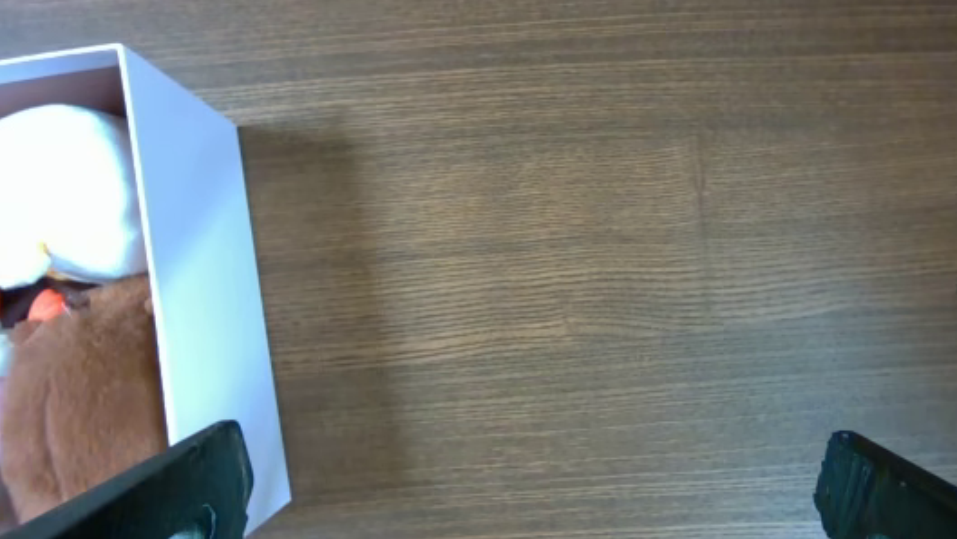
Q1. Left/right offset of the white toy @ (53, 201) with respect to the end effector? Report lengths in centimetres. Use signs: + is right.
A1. -18.7

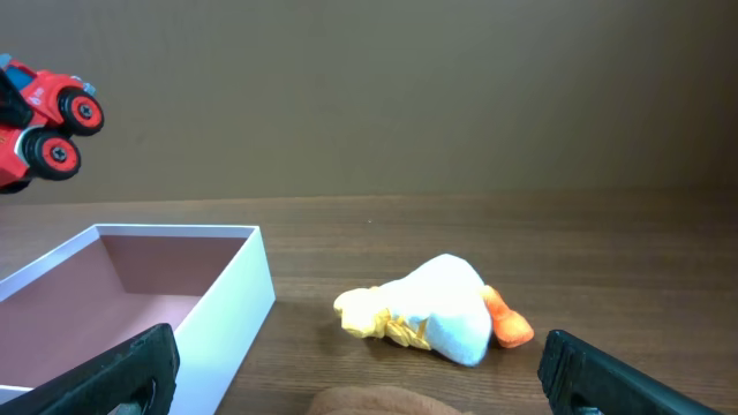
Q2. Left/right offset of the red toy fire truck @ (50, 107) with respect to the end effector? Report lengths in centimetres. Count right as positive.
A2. -20.8

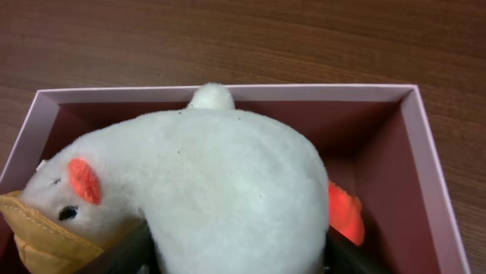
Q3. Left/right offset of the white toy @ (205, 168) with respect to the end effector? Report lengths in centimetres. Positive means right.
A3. -1.0

